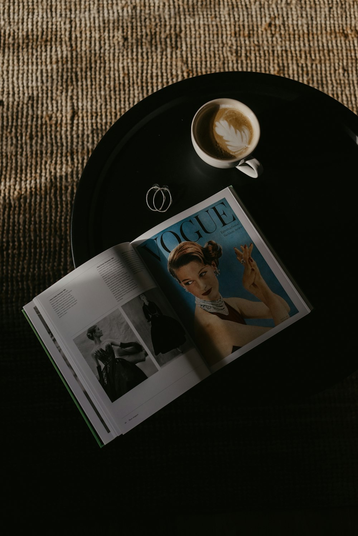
How far does the camera sit from the open magazine?
A) 34.0 centimetres
B) 138.6 centimetres
C) 279.7 centimetres
D) 68.7 centimetres
D
From the open magazine at (163, 313), how far is point (269, 335)?
A) 25.2 centimetres
B) 14.5 centimetres
B
whats closer to the camera point (23, 414) or the white coffee cup
A) point (23, 414)
B) the white coffee cup
B
How far away from the viewer does the left page of book at (120, 337) sit?
A) 298.5 centimetres
B) 627.6 centimetres
C) 142.0 centimetres
D) 67.5 centimetres
D
